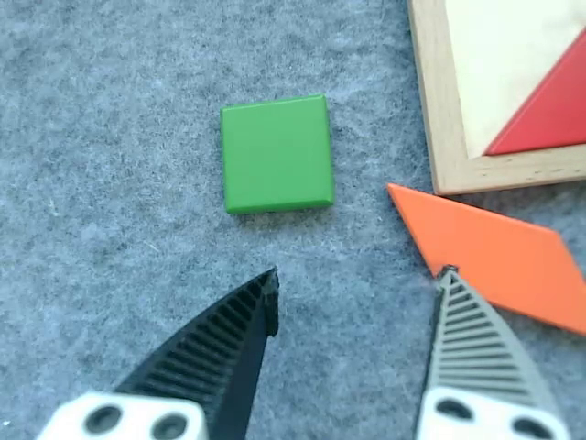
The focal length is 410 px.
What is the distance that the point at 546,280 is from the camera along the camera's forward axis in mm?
115

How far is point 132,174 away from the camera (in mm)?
145

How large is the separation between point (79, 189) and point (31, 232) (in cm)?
2.3

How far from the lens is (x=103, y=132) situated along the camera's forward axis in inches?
5.82

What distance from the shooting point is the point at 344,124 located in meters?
0.136

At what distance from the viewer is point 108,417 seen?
0.074 meters

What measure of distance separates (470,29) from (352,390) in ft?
0.387

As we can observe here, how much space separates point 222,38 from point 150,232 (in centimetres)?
7.2

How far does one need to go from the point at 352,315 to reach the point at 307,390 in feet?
0.089

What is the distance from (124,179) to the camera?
0.476 ft

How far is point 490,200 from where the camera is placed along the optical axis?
12.8cm

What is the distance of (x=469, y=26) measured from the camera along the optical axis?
0.427 ft

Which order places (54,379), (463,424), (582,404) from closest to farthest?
(463,424) → (582,404) → (54,379)

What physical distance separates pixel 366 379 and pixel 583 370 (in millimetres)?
63

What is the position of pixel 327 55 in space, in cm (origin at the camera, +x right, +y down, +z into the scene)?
(1.1, -5.5, 13.9)

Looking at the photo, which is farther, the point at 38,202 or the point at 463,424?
the point at 38,202

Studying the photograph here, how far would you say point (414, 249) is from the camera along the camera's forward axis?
0.129 m

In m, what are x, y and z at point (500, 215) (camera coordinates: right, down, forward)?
(0.059, -0.001, 0.119)

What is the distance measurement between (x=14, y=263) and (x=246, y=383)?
0.341ft

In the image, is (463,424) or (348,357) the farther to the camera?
(348,357)

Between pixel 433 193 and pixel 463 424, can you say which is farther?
pixel 433 193

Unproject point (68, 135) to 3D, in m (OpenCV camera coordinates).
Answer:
(-0.081, -0.030, 0.150)

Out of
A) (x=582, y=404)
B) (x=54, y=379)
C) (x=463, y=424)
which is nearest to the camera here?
(x=463, y=424)
